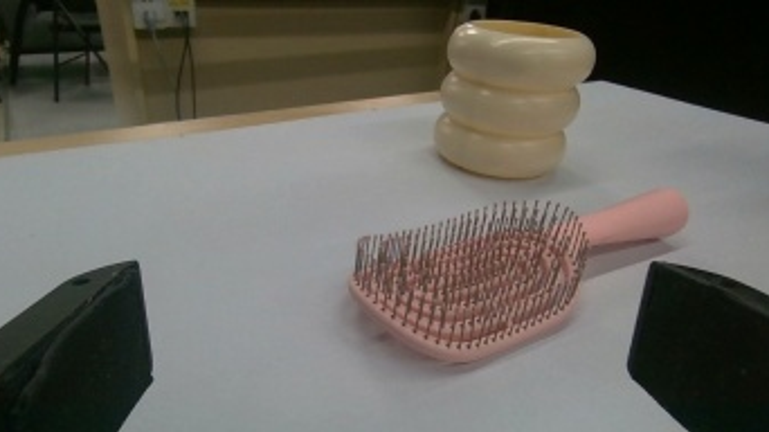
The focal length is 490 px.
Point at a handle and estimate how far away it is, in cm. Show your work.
Location: (650, 217)
Edges: (630, 200), (642, 239)
Apparent span = sqrt((642 - 630)^2 + (239 - 200)^2) = 41 px
Actual span ≈ 2.3 cm
Depth = focal length * actual span / apparent span = 490 * 2.3 / 41 = 27.5 cm
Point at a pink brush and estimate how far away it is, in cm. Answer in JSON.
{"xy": [464, 282], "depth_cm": 23.2}
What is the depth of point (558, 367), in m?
0.21
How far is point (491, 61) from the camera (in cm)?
32.9
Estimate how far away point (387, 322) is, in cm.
20.4
